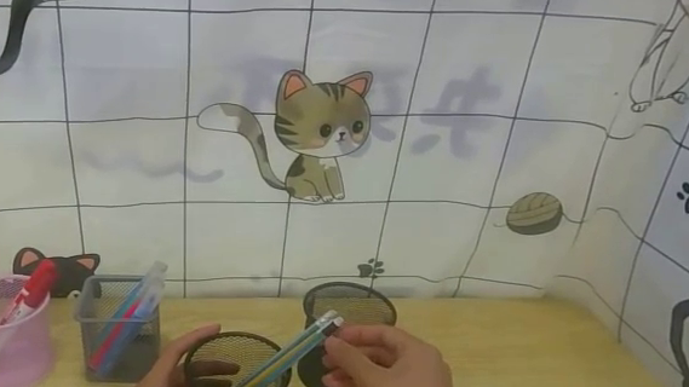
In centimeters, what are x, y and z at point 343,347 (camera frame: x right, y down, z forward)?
(-0.2, 13.2, 45.4)

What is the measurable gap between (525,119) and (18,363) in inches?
23.72

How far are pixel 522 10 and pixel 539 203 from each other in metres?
0.246

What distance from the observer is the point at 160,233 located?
64.3cm

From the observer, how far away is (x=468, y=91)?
65.4 cm

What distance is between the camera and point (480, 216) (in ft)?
2.391

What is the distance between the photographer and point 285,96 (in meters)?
0.593

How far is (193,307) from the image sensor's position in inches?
27.50

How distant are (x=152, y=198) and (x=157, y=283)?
12.8 cm

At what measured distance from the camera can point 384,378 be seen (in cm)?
41.3

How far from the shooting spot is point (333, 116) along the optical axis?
0.617 meters

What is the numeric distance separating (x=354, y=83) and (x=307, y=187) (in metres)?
0.140

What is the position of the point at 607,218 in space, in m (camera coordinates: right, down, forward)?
(0.290, 0.031, 0.727)

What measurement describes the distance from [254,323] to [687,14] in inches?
21.06

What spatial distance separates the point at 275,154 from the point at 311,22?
6.21 inches

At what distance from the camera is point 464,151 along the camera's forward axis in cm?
68.7

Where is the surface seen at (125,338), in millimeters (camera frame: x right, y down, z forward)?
(-219, 163, 548)

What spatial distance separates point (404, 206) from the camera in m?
0.706
